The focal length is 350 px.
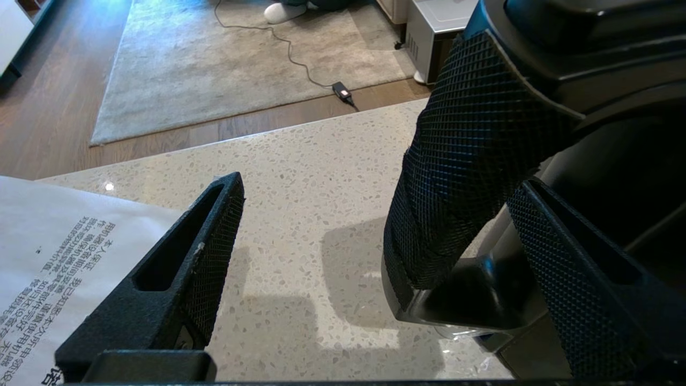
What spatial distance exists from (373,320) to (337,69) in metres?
1.736

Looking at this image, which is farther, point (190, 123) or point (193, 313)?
point (190, 123)

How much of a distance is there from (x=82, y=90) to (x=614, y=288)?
2371 millimetres

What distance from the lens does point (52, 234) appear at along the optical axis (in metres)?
0.256

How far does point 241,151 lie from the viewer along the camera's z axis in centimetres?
30.0

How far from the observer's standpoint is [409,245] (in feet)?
0.380

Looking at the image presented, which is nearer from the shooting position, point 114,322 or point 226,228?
point 114,322

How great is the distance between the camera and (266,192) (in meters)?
0.271

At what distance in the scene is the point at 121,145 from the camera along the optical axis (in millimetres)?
1576

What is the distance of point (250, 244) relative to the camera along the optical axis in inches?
9.62

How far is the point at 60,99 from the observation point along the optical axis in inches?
71.55

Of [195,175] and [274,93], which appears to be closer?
[195,175]

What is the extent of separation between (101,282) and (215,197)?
0.593ft

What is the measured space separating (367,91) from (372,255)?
1.532 meters

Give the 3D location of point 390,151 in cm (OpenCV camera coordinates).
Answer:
(4.0, -3.7, 28.7)

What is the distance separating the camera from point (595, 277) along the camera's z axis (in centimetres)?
7.7

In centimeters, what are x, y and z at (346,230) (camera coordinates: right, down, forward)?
(0.3, 2.3, 24.7)

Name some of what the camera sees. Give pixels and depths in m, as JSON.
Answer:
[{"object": "printed paper", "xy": [49, 252], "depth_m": 0.247}]
